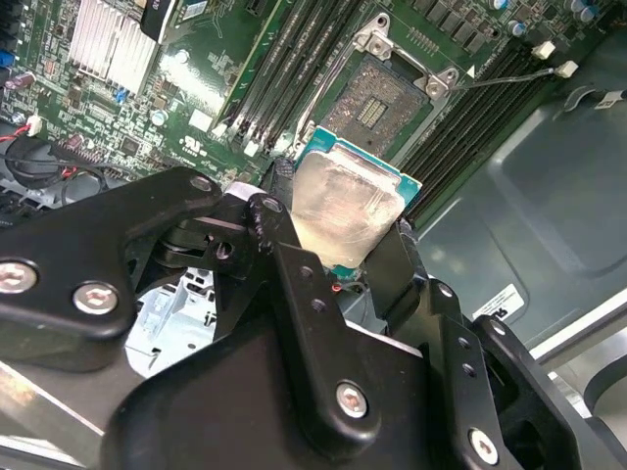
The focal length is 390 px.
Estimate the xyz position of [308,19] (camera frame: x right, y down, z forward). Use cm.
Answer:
(-0.2, -12.7, 22.8)

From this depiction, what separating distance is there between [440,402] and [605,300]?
4.90 inches

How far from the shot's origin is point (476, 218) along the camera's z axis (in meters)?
0.26

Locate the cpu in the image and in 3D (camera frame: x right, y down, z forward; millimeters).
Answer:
[348,211], at (13, -8, 144)

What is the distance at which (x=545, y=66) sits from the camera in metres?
0.24

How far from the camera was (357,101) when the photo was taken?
254 mm

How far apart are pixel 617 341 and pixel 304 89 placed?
0.31 meters

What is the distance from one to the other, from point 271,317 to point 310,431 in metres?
0.03

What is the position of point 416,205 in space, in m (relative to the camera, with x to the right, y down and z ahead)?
(0.081, -0.022, 0.301)

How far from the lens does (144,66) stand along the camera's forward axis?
239mm

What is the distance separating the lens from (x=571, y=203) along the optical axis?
0.21 m

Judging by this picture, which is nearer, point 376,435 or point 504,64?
point 376,435

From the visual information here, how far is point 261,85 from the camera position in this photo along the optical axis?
0.25 metres

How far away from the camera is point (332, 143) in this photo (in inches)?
5.26

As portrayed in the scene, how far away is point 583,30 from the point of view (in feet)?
0.76

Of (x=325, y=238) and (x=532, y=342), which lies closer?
(x=325, y=238)

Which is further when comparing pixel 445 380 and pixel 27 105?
pixel 27 105

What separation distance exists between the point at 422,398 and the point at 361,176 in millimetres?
78
